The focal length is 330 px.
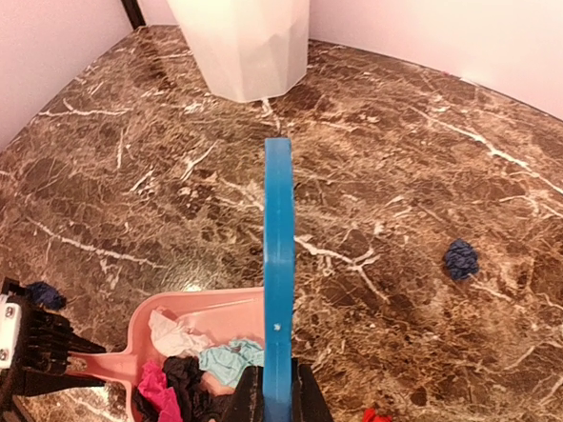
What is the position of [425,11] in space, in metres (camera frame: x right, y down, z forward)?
(0.230, -0.315, 0.418)

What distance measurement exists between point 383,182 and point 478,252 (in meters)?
0.132

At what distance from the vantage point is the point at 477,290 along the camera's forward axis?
0.275m

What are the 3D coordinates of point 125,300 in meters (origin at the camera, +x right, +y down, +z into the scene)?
(-0.164, 0.094, 0.307)

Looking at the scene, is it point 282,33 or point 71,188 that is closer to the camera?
point 282,33

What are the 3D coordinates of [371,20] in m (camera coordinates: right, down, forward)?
(0.154, -0.325, 0.480)

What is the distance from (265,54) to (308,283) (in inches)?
11.11

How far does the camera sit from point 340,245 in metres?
0.319

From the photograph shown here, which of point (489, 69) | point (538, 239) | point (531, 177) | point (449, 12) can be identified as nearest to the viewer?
point (538, 239)

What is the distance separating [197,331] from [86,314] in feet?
0.462

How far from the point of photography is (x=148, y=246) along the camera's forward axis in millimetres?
342

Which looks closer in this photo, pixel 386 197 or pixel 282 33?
pixel 386 197

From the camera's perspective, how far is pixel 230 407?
69 millimetres

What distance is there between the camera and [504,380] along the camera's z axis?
8.79 inches

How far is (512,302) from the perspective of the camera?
261mm

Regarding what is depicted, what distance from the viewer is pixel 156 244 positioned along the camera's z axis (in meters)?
0.341

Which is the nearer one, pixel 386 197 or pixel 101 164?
pixel 386 197

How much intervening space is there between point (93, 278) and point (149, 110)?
0.283 meters

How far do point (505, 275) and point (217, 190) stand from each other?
331 millimetres

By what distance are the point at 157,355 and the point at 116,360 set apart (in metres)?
0.039

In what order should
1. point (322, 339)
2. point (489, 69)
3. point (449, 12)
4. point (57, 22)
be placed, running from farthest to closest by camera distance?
1. point (57, 22)
2. point (489, 69)
3. point (449, 12)
4. point (322, 339)

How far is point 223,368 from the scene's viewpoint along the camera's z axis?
24.8 centimetres

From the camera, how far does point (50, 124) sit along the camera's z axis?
1.688 ft
